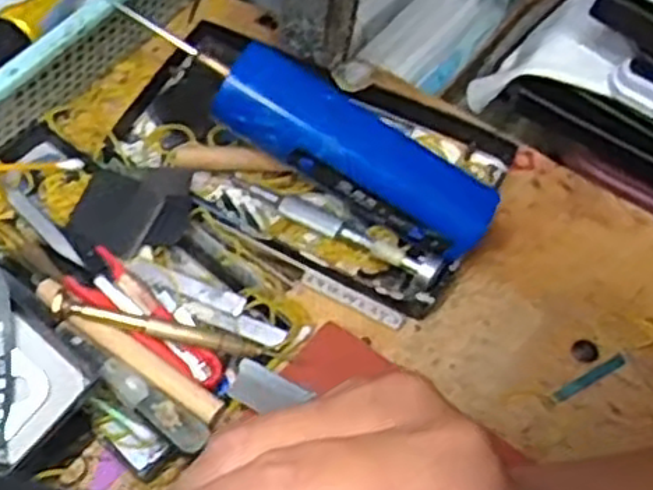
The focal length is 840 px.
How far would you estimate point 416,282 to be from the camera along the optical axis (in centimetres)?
39.7

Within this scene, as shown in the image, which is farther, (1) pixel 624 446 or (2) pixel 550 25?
(2) pixel 550 25

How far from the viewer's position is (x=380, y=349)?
395 millimetres

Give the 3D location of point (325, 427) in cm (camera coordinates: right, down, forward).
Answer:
(-0.1, 5.0, 23.1)

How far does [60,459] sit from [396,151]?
0.203 metres

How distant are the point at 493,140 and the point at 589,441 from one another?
0.152 metres

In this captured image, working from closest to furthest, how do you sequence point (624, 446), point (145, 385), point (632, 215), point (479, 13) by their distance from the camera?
point (145, 385)
point (624, 446)
point (632, 215)
point (479, 13)

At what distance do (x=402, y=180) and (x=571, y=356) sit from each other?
0.354 feet

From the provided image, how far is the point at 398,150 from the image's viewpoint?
15.75 inches

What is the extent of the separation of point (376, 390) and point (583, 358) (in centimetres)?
18.8

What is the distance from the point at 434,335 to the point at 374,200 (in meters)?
0.067

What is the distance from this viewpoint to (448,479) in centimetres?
21.8

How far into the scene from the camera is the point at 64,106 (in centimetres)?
43.9

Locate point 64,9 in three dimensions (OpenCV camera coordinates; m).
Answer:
(-0.128, -0.114, 0.400)

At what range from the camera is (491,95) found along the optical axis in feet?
1.594

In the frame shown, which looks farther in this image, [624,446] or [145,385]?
[624,446]

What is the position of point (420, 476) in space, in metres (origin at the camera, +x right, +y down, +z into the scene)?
(0.022, 0.058, 0.216)

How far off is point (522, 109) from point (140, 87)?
0.203 m

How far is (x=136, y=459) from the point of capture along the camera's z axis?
34.6 centimetres

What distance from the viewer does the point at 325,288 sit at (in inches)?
15.79

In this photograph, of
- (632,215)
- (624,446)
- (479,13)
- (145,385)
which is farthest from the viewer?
(479,13)

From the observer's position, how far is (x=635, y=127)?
1.493 feet

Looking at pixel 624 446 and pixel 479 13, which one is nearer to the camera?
pixel 624 446
